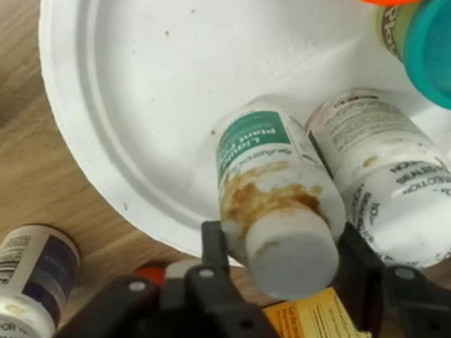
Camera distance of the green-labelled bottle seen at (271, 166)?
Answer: 6.2 in
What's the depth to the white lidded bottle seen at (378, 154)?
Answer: 6.5 in
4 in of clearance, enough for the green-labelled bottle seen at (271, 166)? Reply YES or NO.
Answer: YES
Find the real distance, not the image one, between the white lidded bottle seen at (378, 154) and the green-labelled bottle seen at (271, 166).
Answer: 1.6 in
